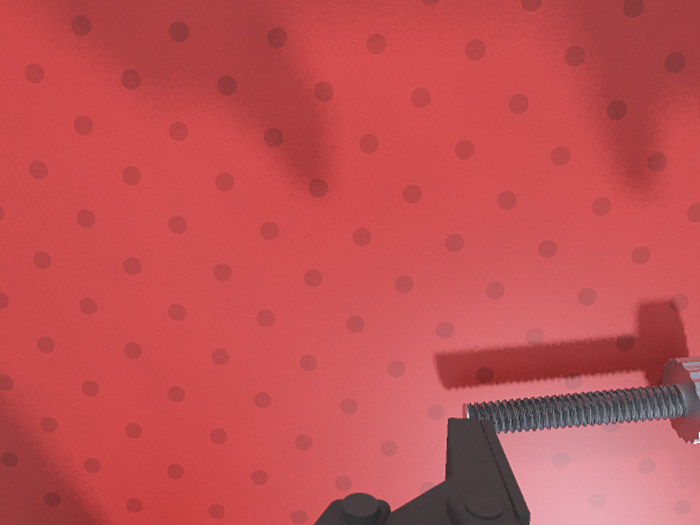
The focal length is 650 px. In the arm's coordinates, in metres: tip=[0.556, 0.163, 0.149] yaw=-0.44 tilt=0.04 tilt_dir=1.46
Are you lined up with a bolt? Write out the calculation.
Bolt: at (606, 405)
Where the gripper would land: (569, 346)
Error right in the image ≈ 0.005 m
Error up in the image ≈ -0.009 m
Image right, in the arm's axes = (cos(yaw), sin(yaw)) = (cos(-0.44), sin(-0.44)) = (0.905, -0.426)
Image up, in the arm's axes = (-sin(yaw), cos(yaw)) = (0.426, 0.905)
Move = error right * image right + error up * image up = 0.005 * (0.905, -0.426) + (-0.009) * (0.426, 0.905) = (0.001, -0.010) m
New position = tip + move = (0.556, 0.163) + (0.001, -0.010) = (0.557, 0.153) m
Length of the move = sqrt(0.001^2 + (-0.010)^2) = 0.010 m
Lined up (within 0.02 m)? 0.010 < 0.02, so yes
